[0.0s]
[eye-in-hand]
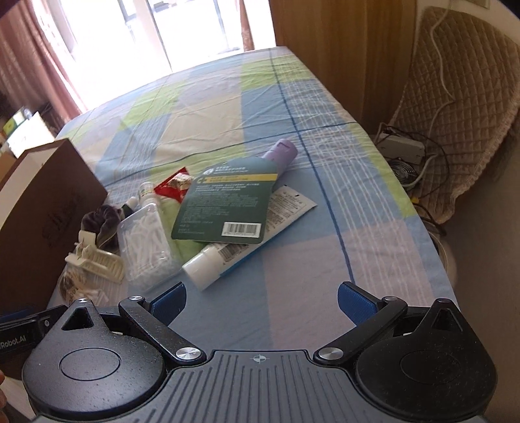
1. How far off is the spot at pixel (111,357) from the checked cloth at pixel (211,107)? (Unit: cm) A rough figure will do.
45
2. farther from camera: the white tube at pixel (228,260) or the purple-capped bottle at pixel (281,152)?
purple-capped bottle
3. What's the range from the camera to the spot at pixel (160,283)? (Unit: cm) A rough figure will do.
22
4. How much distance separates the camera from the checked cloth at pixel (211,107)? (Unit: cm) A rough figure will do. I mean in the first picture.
41
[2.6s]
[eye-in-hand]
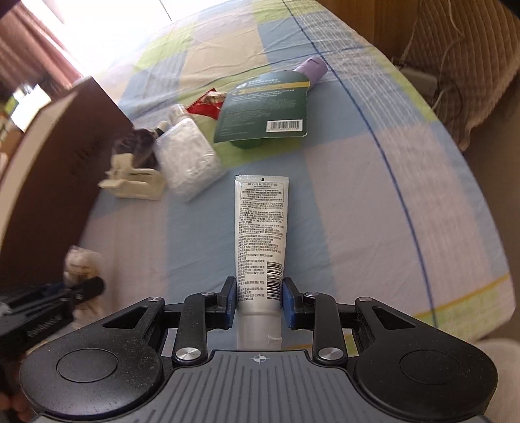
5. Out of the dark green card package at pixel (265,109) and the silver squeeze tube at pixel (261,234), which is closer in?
silver squeeze tube
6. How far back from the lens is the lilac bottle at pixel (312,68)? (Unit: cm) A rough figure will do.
24
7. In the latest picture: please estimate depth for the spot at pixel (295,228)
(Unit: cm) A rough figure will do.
21
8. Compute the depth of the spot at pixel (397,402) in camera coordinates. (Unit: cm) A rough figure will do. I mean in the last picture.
3
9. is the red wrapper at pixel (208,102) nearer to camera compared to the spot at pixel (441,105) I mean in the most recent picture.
Yes.
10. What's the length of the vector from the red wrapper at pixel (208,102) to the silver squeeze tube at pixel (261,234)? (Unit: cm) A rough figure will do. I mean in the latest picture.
20
